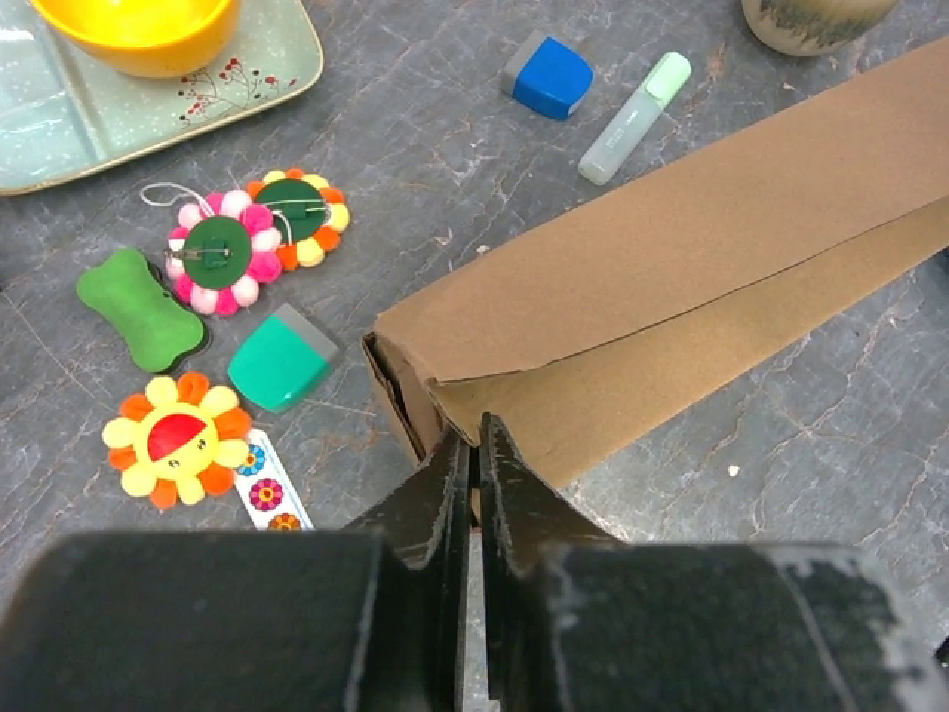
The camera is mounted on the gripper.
Of the paper box and the blue eraser at (549, 77), the camera is closer to the paper box.
Between the small sticker strip and the highlighter at (644, 107), the one lying at greater depth is the highlighter.
The span of the blue eraser at (549, 77) from edge to edge is 2.0 inches.
